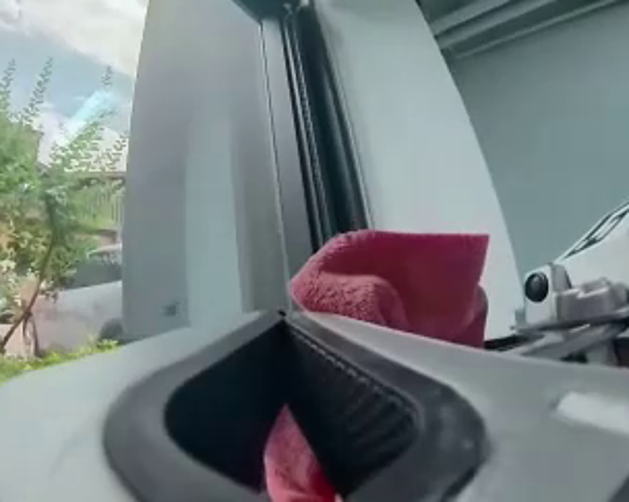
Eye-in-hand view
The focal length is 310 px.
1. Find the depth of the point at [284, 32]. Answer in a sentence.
It's about 580 millimetres away.
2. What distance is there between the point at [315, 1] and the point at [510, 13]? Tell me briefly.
Roughly 1562 millimetres.
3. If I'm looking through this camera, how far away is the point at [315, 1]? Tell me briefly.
Roughly 612 millimetres.
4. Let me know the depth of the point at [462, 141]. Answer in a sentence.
The depth is 496 millimetres.
